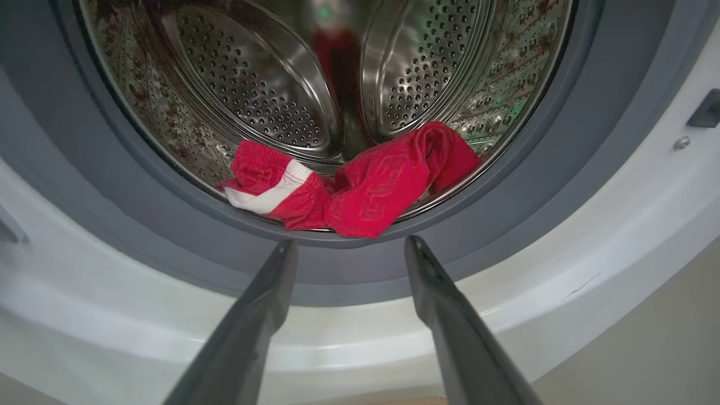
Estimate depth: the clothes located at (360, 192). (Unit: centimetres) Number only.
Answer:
24.0
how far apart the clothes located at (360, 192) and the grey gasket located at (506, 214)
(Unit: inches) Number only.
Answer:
4.5
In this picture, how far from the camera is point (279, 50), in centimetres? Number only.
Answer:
40.4
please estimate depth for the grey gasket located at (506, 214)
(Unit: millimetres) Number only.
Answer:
198
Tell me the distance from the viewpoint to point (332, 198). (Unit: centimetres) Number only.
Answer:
24.9
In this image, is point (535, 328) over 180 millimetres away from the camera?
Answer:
Yes.
